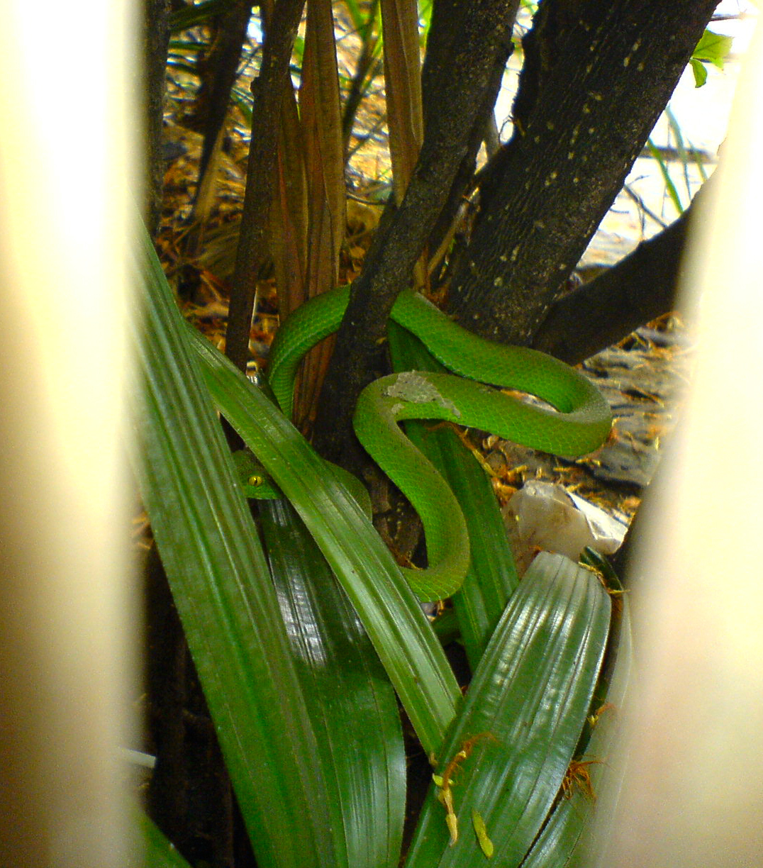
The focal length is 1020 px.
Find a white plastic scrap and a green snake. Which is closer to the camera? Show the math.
White plastic scrap: pixel (558, 522), depth ≈ 64.3 cm
Green snake: pixel (452, 406), depth ≈ 57.2 cm
Depths: 57.2 < 64.3
Closer: green snake
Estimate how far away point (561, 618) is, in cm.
44.2
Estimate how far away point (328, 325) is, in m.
0.55
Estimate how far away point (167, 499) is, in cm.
34.9
